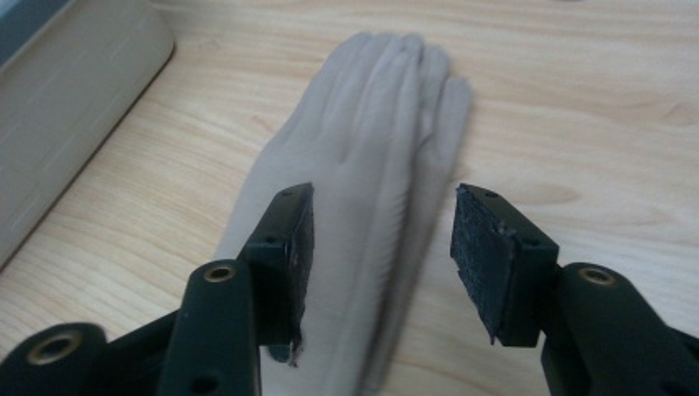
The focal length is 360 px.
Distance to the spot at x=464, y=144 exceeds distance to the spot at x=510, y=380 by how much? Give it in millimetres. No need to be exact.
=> 55 millimeters
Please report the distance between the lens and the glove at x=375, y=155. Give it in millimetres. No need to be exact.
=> 187 millimeters
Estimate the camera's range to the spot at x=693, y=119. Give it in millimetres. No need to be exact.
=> 174 millimeters
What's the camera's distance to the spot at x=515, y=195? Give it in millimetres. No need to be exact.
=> 175 millimeters
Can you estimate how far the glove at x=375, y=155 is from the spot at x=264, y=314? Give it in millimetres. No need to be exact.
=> 124 millimeters
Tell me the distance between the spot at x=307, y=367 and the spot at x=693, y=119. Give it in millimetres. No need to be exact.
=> 218 millimeters
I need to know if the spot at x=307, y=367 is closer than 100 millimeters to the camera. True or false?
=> false
